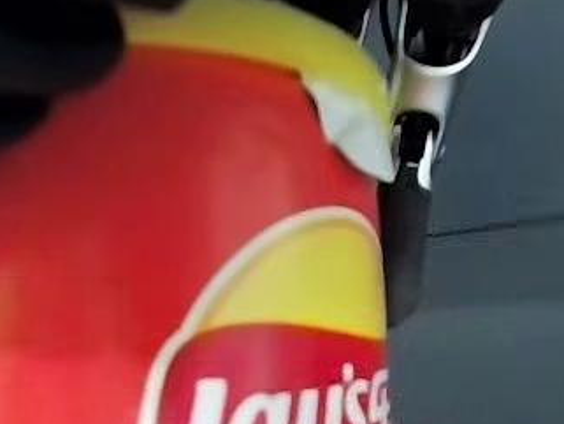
[request] Work out how far the spot at (x=202, y=116) is from the camera's viewpoint. Use cm. Use a full sentence.
[reply] The camera is separated from the spot at (x=202, y=116) by 6.4 cm.
[request] How far is the spot at (x=303, y=292) from where the picture was taken, in cm? Use a full sentence.
[reply] In camera coordinates, the spot at (x=303, y=292) has a depth of 6.5 cm.
[request] How far off is the spot at (x=115, y=241) from the spot at (x=368, y=379), in cm? Use a full sentence.
[reply] The straight-line distance between the spot at (x=368, y=379) and the spot at (x=115, y=241) is 3.6 cm.
[request] How far apart are the spot at (x=303, y=292) and the spot at (x=23, y=284) in real space, point to point, in cm? Use a full sentence.
[reply] The segment joining the spot at (x=303, y=292) and the spot at (x=23, y=284) has a length of 3.1 cm.
